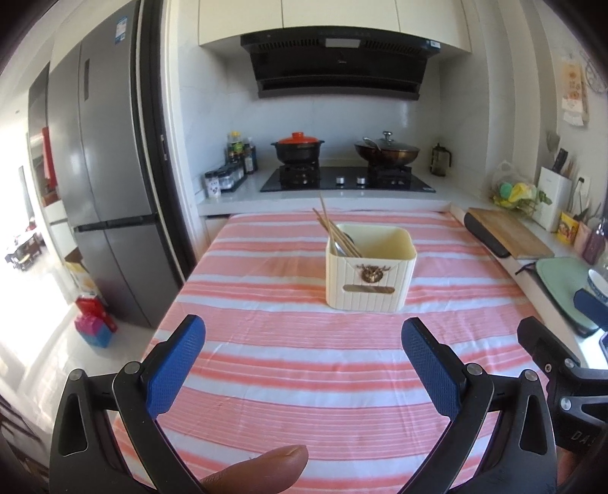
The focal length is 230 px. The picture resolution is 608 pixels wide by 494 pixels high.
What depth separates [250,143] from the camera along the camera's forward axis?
1220mm

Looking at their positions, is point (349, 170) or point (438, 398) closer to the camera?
point (438, 398)

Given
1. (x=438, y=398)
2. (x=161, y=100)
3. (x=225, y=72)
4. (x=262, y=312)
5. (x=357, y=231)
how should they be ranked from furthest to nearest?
1. (x=225, y=72)
2. (x=161, y=100)
3. (x=357, y=231)
4. (x=262, y=312)
5. (x=438, y=398)

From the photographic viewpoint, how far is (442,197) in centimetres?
83.0

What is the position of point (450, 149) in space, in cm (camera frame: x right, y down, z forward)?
(84.3, -58.1, 105.0)

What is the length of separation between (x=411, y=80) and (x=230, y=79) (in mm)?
1014

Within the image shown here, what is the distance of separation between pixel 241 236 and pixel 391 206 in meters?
0.553

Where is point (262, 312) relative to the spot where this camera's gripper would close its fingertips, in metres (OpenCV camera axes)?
(-0.080, 0.087, 0.323)

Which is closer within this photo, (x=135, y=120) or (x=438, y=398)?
(x=438, y=398)

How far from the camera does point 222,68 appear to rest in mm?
952

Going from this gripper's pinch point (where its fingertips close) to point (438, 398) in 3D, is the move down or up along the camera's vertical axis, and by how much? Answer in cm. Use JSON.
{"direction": "down", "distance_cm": 2.2}

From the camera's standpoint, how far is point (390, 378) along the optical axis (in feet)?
1.020

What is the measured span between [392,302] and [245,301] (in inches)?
11.74

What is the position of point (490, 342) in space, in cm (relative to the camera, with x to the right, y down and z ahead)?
(36.6, 17.7, 32.0)

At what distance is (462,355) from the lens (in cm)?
31.7

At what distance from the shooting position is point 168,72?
533 mm

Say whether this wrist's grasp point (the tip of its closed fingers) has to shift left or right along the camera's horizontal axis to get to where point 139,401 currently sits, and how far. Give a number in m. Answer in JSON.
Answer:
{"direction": "left", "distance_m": 0.050}

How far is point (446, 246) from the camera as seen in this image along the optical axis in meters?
0.615

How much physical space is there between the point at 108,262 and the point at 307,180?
47.41 inches

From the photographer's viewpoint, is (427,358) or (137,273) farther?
(137,273)

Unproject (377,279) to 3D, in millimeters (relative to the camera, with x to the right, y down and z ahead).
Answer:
(132, 49, 394)

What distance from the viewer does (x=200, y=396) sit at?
29.3 cm

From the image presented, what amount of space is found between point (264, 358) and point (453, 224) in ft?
2.546

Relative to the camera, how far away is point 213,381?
31.9cm

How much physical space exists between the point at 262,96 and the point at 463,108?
1.074 meters

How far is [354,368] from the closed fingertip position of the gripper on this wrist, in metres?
0.269

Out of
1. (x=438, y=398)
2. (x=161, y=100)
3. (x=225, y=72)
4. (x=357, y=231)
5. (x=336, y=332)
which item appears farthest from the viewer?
(x=225, y=72)
